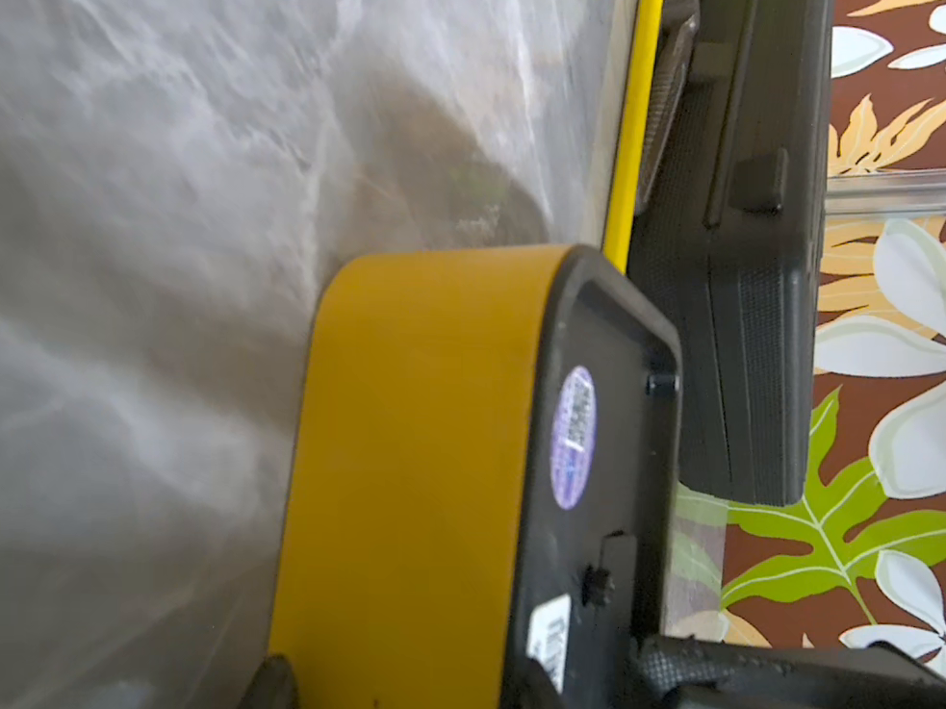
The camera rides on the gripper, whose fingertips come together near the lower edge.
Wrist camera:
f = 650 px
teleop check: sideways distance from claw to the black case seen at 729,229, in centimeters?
right by 12.7 centimeters

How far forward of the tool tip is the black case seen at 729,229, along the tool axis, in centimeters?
17.3 centimeters

